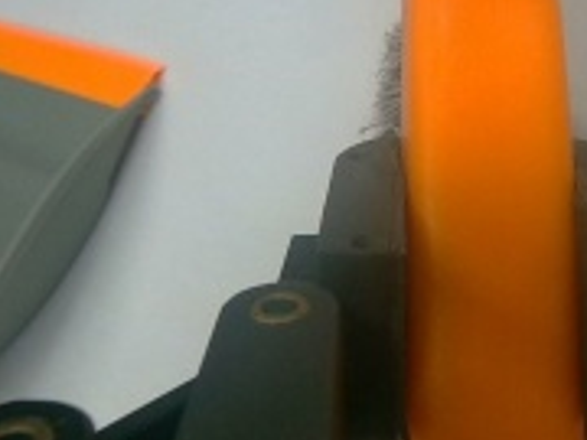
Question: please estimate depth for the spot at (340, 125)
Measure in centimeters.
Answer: 17.2 centimeters.

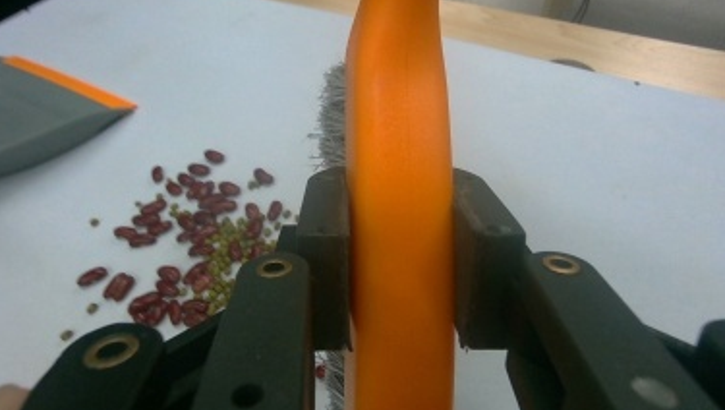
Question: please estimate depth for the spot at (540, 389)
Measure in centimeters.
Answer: 6.7 centimeters.

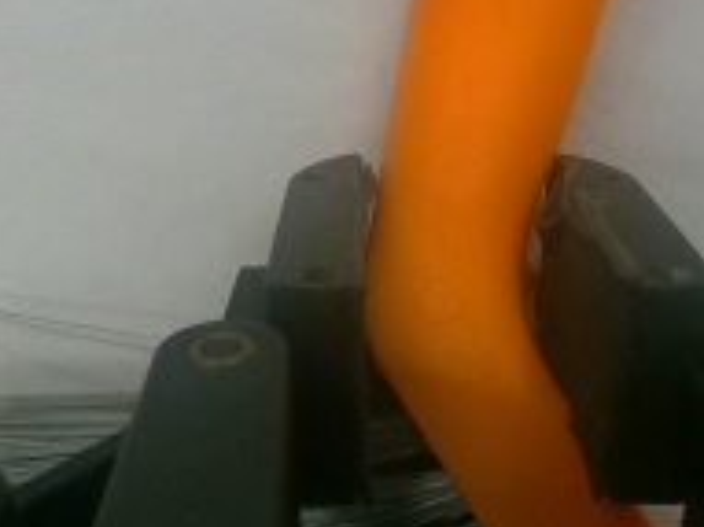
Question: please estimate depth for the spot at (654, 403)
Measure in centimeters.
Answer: 7.3 centimeters.

